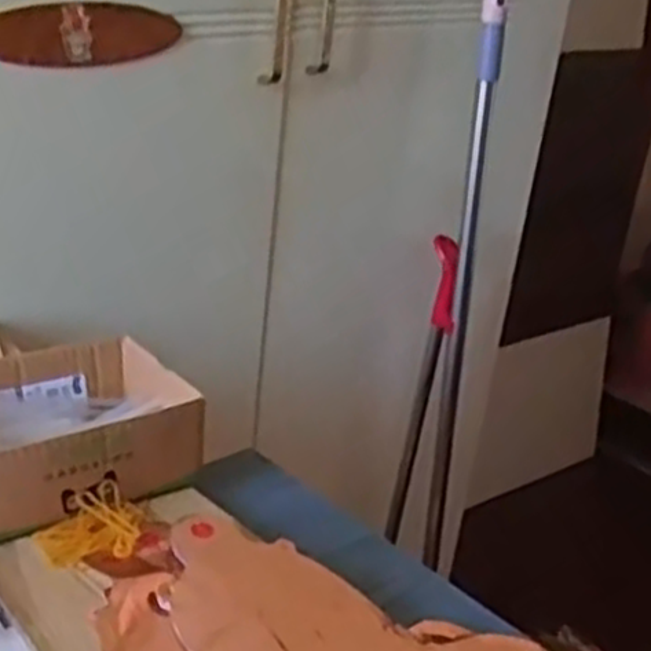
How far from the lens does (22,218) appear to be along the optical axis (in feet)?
3.042

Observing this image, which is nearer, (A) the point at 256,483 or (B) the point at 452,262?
(A) the point at 256,483

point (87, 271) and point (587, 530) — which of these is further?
point (587, 530)

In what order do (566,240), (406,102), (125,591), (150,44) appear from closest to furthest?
(125,591) → (150,44) → (406,102) → (566,240)

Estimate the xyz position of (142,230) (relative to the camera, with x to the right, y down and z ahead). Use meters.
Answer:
(-0.183, -0.094, 1.010)

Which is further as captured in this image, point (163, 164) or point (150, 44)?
point (163, 164)

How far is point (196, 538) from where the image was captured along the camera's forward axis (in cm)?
65.5

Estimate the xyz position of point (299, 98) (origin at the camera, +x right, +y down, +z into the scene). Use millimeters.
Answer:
(-27, -230, 1047)

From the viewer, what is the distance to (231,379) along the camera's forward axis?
1.138 m

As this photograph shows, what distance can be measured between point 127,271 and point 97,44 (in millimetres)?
243

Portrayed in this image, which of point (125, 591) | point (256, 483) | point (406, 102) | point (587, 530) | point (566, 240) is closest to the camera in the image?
point (125, 591)

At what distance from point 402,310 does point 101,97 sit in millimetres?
507

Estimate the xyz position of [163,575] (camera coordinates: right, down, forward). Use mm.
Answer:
(-102, 157, 619)

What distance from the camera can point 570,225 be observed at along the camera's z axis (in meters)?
2.281

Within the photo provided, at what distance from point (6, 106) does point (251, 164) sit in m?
0.272

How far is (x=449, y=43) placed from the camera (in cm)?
113.2

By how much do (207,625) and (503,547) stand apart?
121.0 cm

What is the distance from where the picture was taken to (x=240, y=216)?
1064 mm

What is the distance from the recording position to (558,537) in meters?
1.749

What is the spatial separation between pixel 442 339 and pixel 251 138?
0.394 metres

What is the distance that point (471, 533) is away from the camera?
1.687 metres

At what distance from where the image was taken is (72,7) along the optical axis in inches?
32.65

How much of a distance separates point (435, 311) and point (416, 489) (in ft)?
0.796
